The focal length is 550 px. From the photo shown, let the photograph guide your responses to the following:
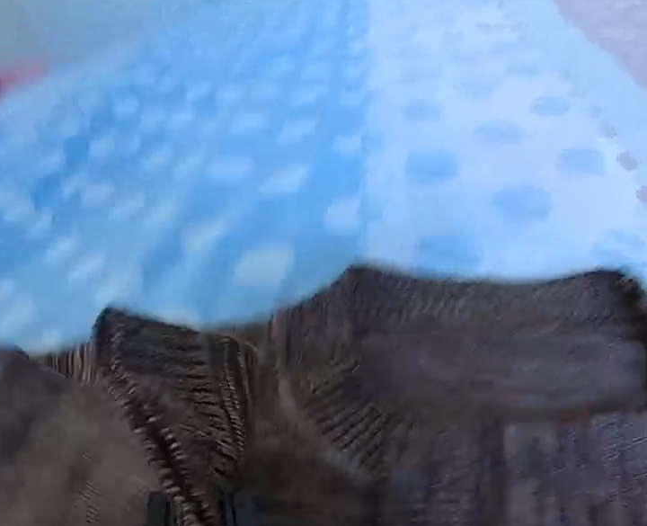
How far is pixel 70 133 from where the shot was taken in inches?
22.66

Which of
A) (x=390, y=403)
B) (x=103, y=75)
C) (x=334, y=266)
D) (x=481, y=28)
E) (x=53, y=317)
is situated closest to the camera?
(x=390, y=403)

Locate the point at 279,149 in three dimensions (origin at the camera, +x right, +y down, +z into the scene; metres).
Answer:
(-0.028, -0.078, 0.377)

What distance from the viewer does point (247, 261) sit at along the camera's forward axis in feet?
0.92

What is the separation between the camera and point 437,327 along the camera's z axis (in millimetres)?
196

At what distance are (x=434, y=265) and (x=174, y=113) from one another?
0.37m

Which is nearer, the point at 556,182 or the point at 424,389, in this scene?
the point at 424,389

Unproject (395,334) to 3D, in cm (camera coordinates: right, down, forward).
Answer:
(2.6, 2.4, 19.5)

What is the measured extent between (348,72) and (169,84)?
0.796 feet

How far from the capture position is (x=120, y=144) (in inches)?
19.50

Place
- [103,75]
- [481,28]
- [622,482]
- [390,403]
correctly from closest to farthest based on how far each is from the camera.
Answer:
[622,482]
[390,403]
[481,28]
[103,75]

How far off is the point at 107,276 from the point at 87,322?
0.133 feet

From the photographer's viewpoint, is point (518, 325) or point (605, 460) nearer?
point (605, 460)

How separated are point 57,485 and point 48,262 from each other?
21.6 cm

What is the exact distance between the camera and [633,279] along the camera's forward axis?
0.20 metres

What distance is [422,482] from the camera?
0.15m

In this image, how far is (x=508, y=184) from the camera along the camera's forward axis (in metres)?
0.29

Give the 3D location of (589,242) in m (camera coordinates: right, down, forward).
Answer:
(0.126, -0.015, 0.240)

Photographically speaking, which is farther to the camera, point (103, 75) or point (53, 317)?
point (103, 75)

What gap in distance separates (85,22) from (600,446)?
2.39 metres

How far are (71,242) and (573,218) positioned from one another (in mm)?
324

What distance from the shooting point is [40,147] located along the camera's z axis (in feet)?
1.88

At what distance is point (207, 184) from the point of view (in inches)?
14.47
